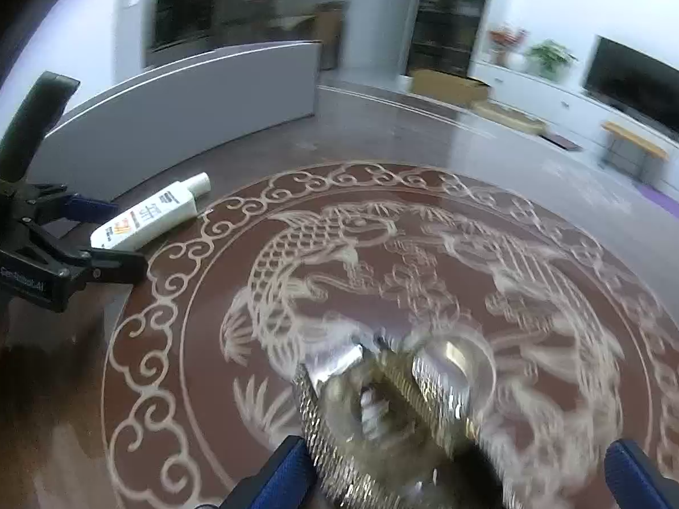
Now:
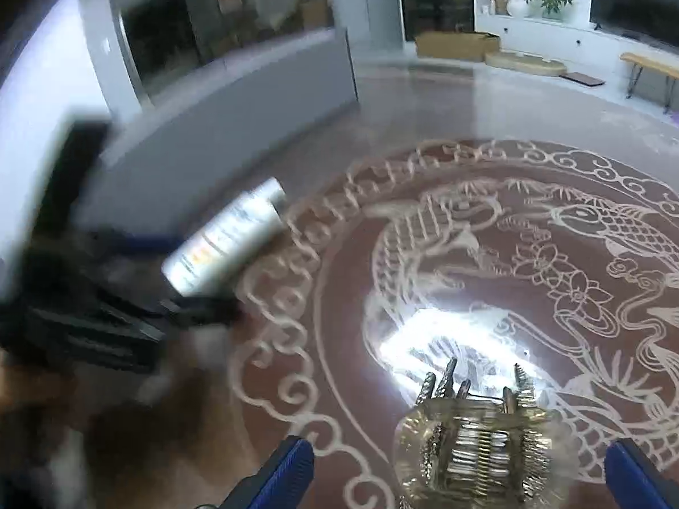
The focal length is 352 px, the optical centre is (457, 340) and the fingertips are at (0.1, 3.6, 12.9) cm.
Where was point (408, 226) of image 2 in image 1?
[300, 233]
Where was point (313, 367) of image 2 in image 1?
[171, 346]
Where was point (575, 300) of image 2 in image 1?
[437, 328]
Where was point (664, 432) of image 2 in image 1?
[510, 480]
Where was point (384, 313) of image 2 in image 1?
[245, 309]
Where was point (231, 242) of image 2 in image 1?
[149, 218]
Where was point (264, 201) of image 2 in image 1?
[186, 189]
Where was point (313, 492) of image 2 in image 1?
[136, 461]
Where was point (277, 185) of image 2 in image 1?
[205, 177]
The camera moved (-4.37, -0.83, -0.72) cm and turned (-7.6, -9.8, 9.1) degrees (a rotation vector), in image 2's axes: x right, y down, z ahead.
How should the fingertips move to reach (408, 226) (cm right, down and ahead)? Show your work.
Same point in image 1: (300, 233)
Lens distortion: too large to triangulate
Depth by eye: about 20.3 cm
Right of the camera: about -3.0 cm
Down from the camera: about -6.9 cm
Offset = (right, down, depth) - fingertips = (-3.0, -6.9, 20.3) - (0.1, 3.6, 12.9) = (-3.1, -10.5, 7.4) cm
Would the fingertips close on that exact spot? no
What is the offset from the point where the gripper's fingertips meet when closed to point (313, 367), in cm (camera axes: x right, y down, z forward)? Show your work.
Same point in image 1: (171, 346)
Lens distortion: too large to triangulate
Depth by eye: about 15.4 cm
Right of the camera: about -6.7 cm
Down from the camera: about 1.3 cm
Offset = (right, down, depth) - fingertips = (-6.7, 1.3, 15.4) - (0.1, 3.6, 12.9) = (-6.8, -2.3, 2.5) cm
Would the fingertips close on that exact spot? no
